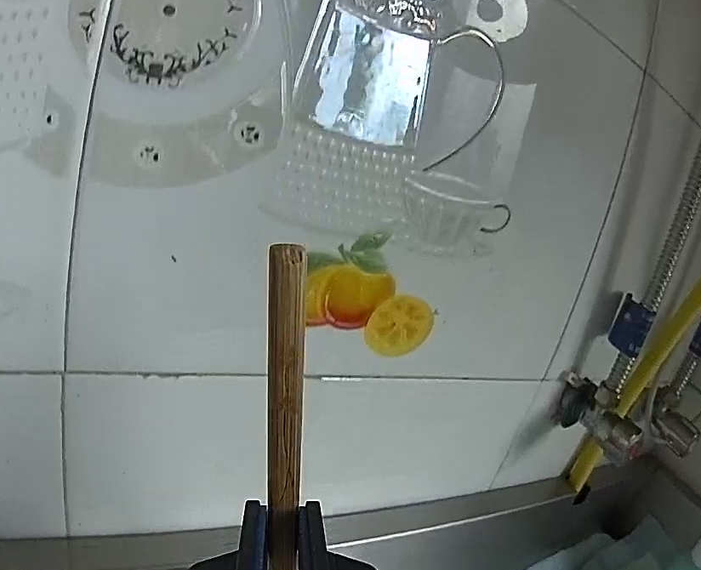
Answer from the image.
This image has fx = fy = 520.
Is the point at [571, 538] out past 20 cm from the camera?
Yes.
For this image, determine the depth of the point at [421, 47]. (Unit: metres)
~0.239 m.
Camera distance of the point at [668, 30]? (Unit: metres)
~0.318 m.
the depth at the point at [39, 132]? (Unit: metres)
~0.174 m.
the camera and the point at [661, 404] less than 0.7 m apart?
Yes.
